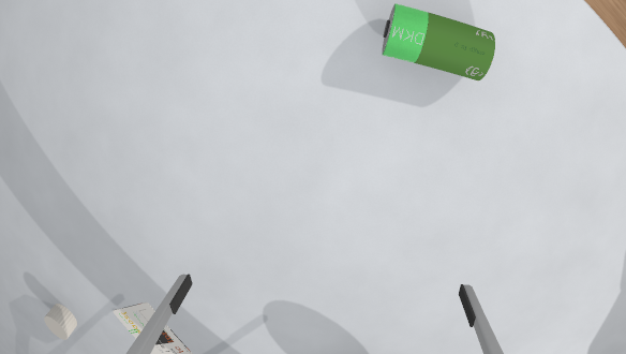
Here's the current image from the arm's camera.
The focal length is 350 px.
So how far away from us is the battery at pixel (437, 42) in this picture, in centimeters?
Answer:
about 14.1cm
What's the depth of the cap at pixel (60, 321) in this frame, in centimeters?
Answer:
about 27.7cm
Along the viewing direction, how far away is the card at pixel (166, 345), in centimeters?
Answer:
about 28.4cm
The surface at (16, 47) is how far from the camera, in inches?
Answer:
about 7.6in
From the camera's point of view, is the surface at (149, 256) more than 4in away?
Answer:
yep
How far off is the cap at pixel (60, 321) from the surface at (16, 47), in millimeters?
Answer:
about 253mm
